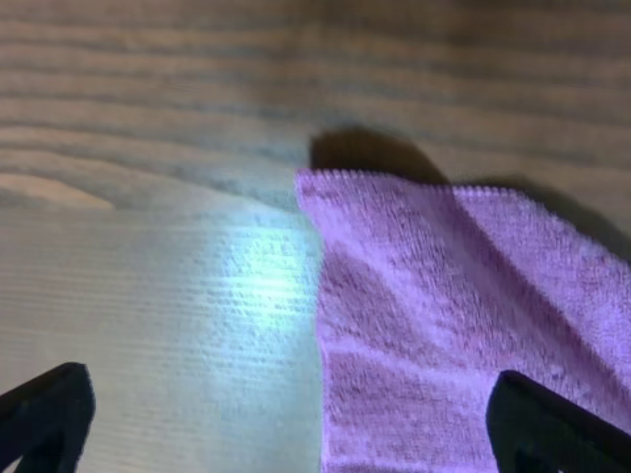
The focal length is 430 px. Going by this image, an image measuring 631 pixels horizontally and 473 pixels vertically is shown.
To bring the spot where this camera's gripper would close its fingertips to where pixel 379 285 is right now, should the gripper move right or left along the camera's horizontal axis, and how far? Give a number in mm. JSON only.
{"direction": "right", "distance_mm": 33}

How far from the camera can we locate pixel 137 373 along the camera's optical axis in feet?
0.700

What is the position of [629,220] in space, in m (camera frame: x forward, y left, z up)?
(0.160, -0.113, 0.006)

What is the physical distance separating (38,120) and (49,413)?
139mm

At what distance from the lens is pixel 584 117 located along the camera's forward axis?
0.149m

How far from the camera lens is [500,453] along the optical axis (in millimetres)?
94

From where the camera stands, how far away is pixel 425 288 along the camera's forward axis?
0.169m

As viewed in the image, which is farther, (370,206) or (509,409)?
(370,206)

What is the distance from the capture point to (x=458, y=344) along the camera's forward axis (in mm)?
177

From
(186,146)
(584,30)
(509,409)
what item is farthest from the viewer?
(186,146)

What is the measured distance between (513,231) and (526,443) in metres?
0.097

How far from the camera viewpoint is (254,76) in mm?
155

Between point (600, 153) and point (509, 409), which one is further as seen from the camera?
point (600, 153)

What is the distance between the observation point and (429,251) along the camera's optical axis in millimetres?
165

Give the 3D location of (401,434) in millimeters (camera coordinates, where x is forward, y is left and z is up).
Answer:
(207, -41, -95)

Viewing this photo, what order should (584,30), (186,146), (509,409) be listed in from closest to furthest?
(509,409)
(584,30)
(186,146)

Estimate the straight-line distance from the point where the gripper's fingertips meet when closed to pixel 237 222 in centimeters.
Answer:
9.5

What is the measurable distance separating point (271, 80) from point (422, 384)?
0.473ft

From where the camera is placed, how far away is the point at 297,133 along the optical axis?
0.161 meters

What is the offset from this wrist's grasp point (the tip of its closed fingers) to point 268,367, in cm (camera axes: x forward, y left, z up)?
(10.8, 1.5, -2.8)

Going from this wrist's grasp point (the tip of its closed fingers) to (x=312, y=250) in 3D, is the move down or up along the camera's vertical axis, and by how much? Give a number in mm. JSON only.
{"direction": "up", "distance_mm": 28}

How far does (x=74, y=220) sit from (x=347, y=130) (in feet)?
0.416

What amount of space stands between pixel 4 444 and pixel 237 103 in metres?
0.127

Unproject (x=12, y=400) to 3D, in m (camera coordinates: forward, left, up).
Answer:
(0.070, 0.053, -0.028)

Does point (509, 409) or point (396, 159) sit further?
point (396, 159)

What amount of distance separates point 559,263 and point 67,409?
0.549ft

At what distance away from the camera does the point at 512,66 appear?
0.479 feet
